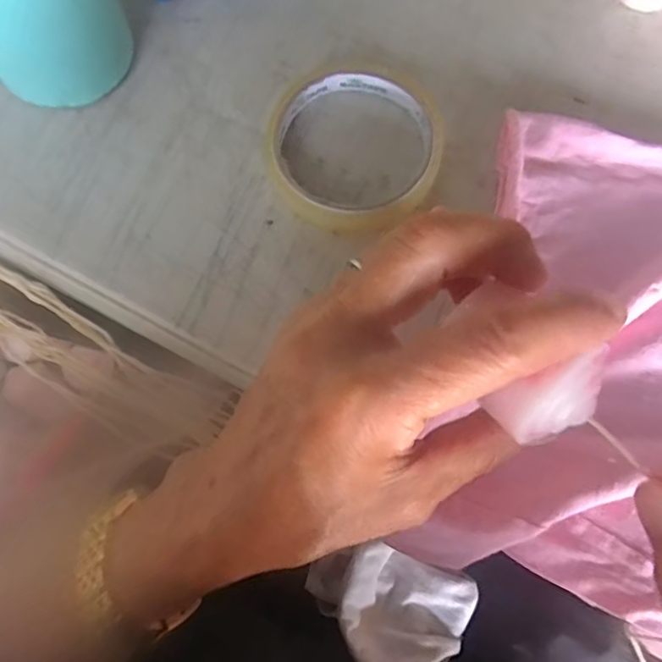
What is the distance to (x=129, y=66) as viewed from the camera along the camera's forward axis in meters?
0.303

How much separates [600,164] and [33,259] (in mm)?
286

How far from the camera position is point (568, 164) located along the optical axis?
0.287 meters

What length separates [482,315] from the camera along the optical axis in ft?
0.487

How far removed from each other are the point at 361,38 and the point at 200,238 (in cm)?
14.5

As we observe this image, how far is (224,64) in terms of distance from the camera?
30.9 cm

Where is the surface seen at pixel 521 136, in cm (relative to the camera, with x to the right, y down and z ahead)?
(9.4, -9.6, 28.4)

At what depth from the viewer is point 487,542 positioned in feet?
0.771

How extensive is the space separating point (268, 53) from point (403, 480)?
24.5 cm

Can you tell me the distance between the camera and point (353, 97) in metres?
0.303

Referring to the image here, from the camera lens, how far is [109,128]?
0.297m

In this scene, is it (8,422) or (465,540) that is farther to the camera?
(8,422)

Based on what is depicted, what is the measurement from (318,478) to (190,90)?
0.233m

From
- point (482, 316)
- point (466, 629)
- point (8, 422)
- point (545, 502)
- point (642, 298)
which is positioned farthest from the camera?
point (8, 422)

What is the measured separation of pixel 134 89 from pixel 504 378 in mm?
257

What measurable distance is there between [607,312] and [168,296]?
0.635 feet

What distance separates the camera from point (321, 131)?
29.8 centimetres

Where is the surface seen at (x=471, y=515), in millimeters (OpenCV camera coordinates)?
(58, 76, 238)

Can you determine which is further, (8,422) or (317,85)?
(8,422)

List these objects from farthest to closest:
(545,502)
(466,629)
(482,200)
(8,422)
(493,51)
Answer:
(8,422)
(466,629)
(493,51)
(482,200)
(545,502)

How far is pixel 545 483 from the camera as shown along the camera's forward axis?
0.232 metres

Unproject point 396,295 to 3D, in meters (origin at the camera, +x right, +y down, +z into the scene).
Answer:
(0.018, -0.010, 0.158)

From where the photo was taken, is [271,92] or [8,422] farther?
[8,422]
